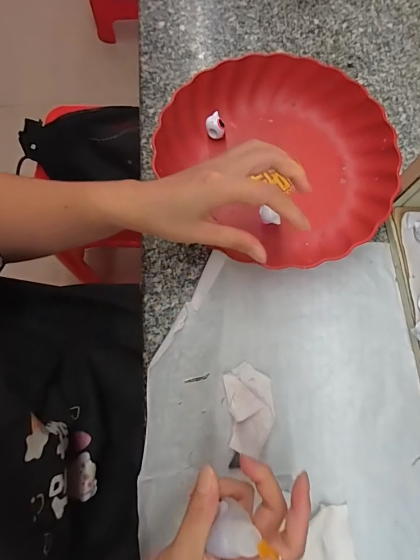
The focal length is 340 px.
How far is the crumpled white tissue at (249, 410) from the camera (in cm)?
29.9
